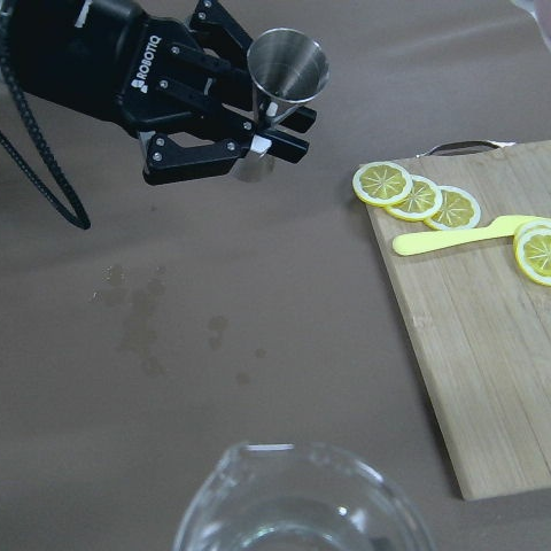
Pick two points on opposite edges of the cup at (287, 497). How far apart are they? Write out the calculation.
Actual size ~ 15.8 cm
Edge pixels: (195, 497), (404, 497)
Size in the image = 404 - 195 = 209 px
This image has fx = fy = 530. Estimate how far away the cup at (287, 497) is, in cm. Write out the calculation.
Depth = focal length * actual size / size in the image = 530 * 15.8 / 209 = 40.1 cm
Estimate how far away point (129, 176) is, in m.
0.577
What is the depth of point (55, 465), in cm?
42.1
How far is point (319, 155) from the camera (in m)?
0.584
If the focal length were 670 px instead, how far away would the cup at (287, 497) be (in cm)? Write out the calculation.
Depth = focal length * actual size / size in the image = 670 * 15.8 / 209 = 50.7 cm
